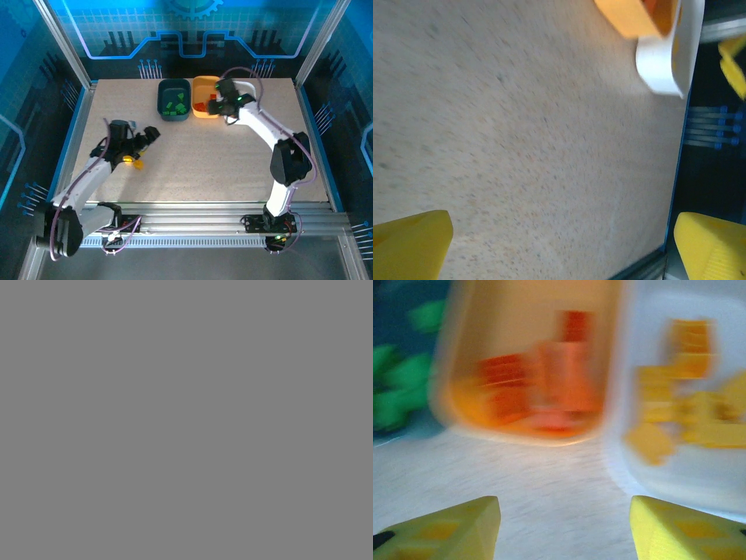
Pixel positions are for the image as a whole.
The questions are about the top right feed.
(1) Give me the range from the camera to the orange bin @ [629, 14]. Use a full sentence.
Solution: Relative to the camera, the orange bin @ [629, 14] sits at a depth of 29.3 centimeters.
(2) What vertical offset, in the gripper frame, lies between the white bin @ [661, 63] and the gripper's approach axis? Use a full sentence.
Solution: In the wrist camera image, the vertical offset of the white bin @ [661, 63] from the gripper's pointing line is 1.7 centimeters up.
(3) To center the orange bin @ [629, 14] on the gripper's axis, what sideways and vertical motion is required? Use a full sentence.
Solution: The planar move that aligns the end effector with the orange bin @ [629, 14] is 8.5 centimeters right and 8.4 centimeters up.
(4) what's the side-to-side gap from the fingers to the white bin @ [661, 63]
Use a full sentence.
Solution: To be in line with the white bin @ [661, 63], the fingertips should slide 15.8 centimeters right.
(5) In gripper-forward terms, how far away is the white bin @ [661, 63] from the tips? Use a full sentence.
Solution: Ignoring sideways offset, the white bin @ [661, 63] is ahead of the fingertips along the tool axis by 31.5 centimeters.
